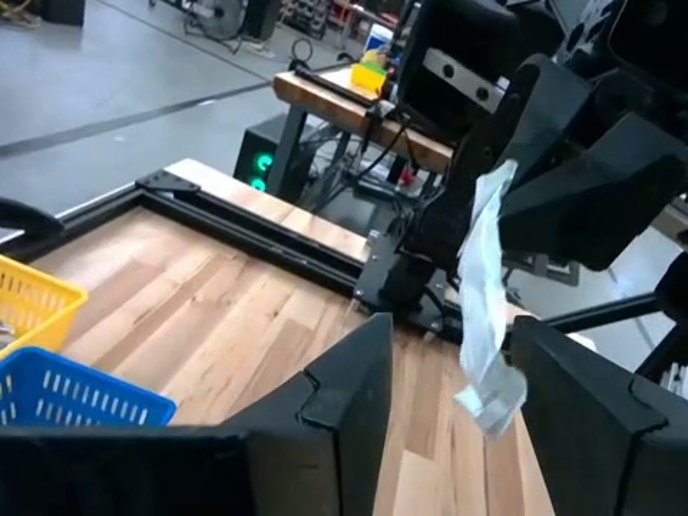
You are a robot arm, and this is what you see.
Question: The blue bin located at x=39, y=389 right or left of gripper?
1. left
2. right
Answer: 1

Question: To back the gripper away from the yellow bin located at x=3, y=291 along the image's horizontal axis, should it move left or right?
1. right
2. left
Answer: 1

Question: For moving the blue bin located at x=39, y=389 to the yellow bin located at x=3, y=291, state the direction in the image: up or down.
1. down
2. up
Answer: 2

